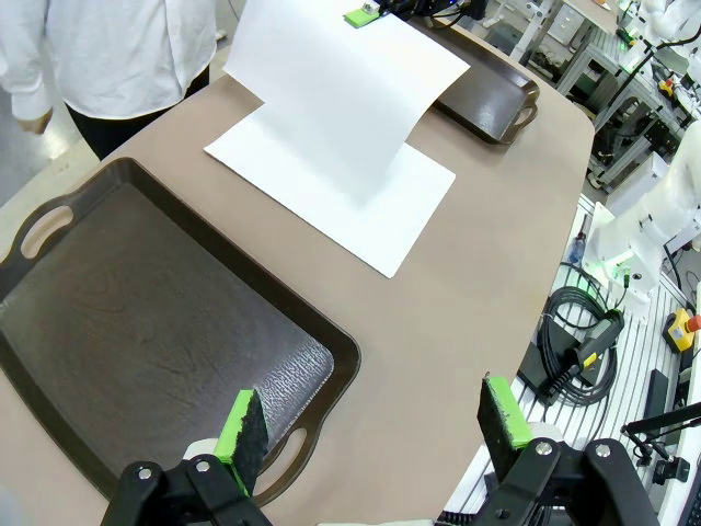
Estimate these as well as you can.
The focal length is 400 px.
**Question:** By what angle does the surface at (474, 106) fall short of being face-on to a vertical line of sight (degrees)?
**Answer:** 0°

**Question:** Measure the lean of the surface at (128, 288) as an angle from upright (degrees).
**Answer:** 90°

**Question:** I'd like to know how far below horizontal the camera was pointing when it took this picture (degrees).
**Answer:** 61°

